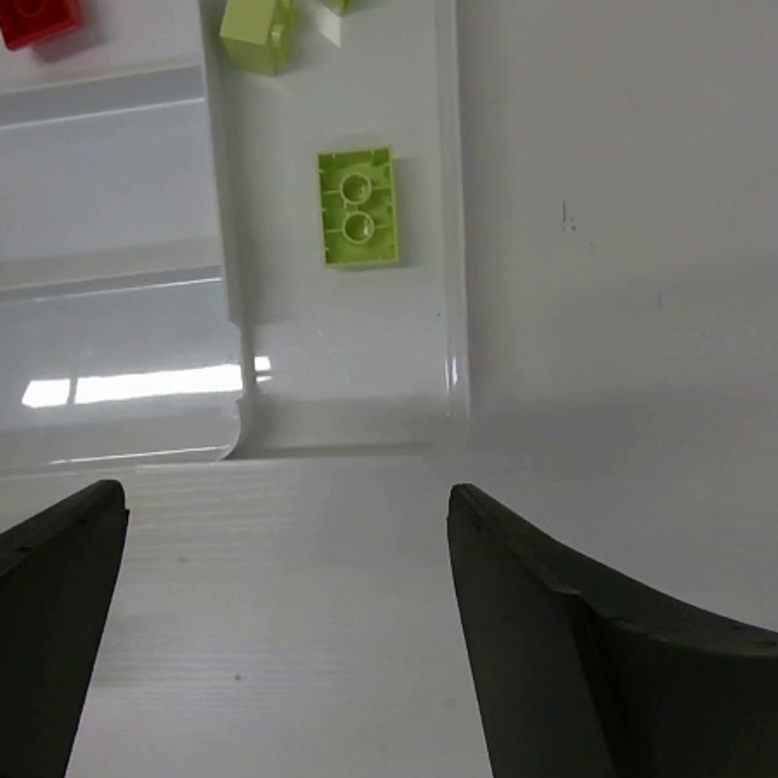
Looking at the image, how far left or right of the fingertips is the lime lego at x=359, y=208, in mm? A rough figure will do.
right: 25 mm
